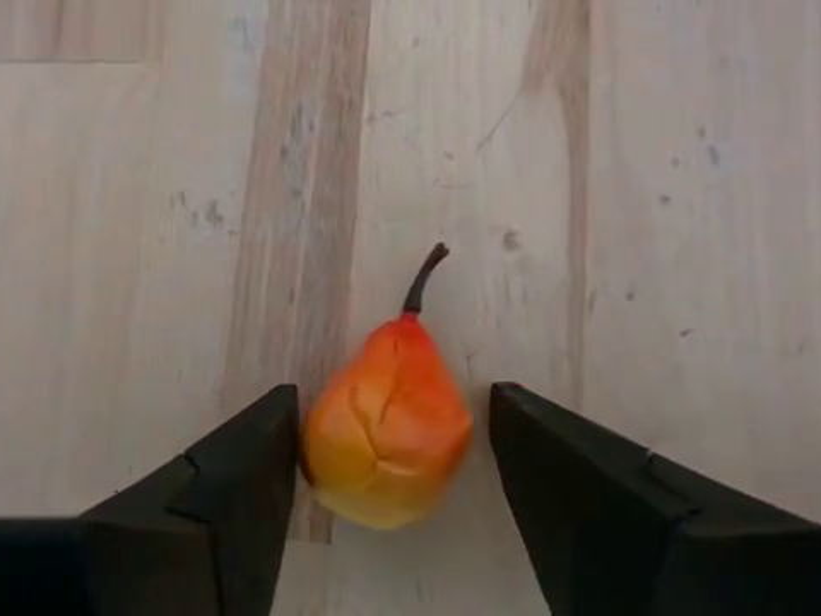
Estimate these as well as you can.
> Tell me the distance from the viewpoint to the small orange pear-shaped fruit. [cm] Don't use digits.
Nine centimetres
